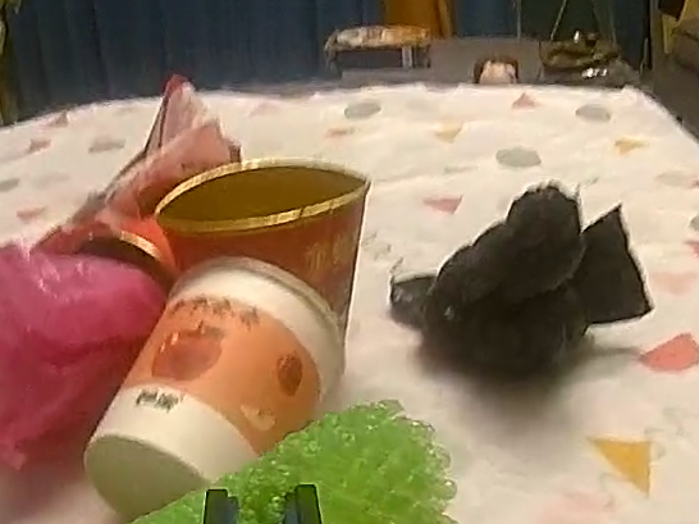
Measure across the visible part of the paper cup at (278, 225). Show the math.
True span ≈ 7.8 cm
Endpoints: (172, 192), (358, 251)
Span in pixels = √((358 - 172)² + (251 - 192)²) = 195 px
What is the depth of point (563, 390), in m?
0.307
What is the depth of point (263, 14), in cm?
320.2
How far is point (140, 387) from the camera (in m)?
0.245
